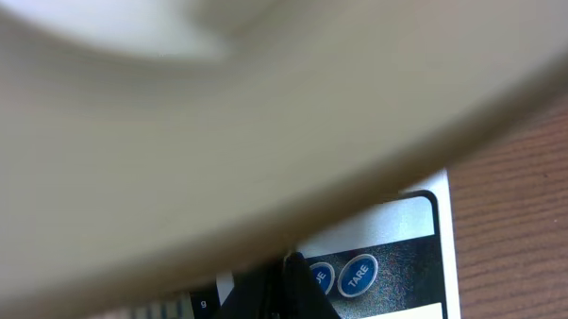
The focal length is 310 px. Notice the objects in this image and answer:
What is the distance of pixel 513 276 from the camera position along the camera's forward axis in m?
0.122

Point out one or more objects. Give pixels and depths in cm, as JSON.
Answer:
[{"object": "scale", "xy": [405, 227], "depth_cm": 9.9}]

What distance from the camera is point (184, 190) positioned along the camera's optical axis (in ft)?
0.303

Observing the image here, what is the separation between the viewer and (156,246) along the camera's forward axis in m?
0.093

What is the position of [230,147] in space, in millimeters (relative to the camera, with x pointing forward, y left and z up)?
(92, 16, 4)

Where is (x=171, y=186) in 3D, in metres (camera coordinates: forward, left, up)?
(0.092, 0.034, -0.008)

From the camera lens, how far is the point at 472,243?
12.1 centimetres

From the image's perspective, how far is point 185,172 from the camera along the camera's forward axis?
9.2cm

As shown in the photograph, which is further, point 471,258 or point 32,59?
point 471,258

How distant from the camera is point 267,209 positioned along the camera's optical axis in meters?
0.095

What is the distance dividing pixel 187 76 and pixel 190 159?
0.025 metres

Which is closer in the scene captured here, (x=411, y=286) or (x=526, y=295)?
(x=411, y=286)

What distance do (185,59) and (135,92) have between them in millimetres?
18

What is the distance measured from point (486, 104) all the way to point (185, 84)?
118 millimetres

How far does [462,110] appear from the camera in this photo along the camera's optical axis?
0.407 ft

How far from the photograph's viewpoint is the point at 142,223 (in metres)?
0.092
